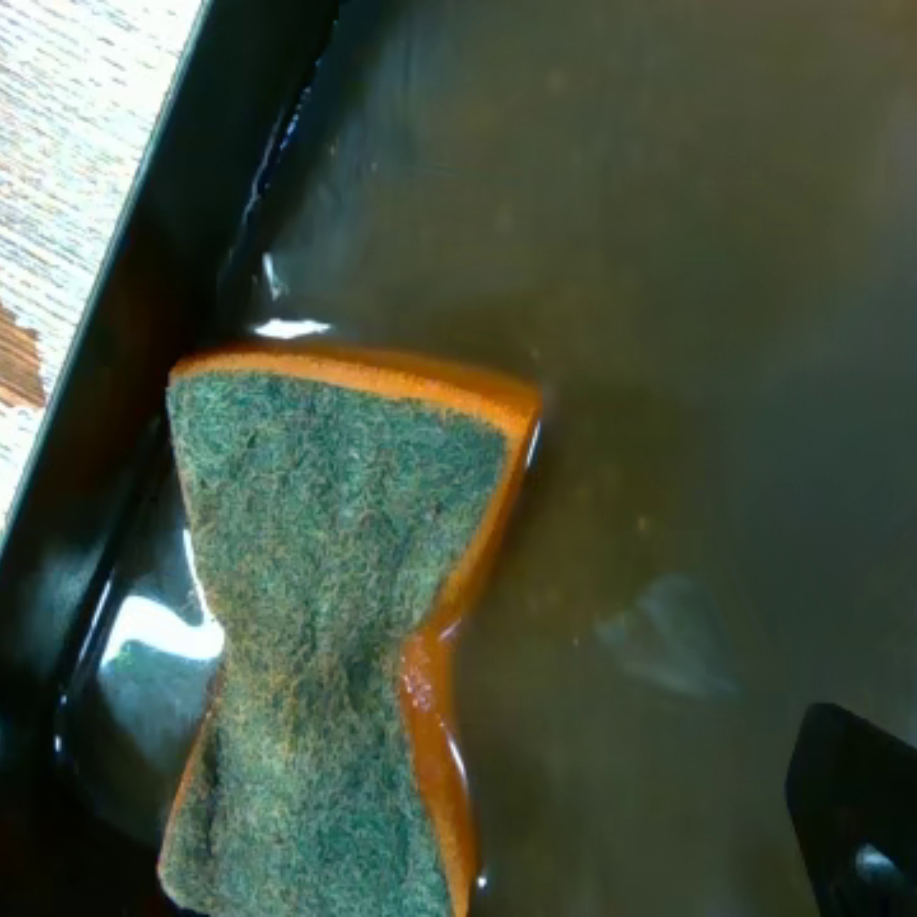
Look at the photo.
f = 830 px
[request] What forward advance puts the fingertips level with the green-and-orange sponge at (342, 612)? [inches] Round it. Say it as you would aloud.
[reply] One inch
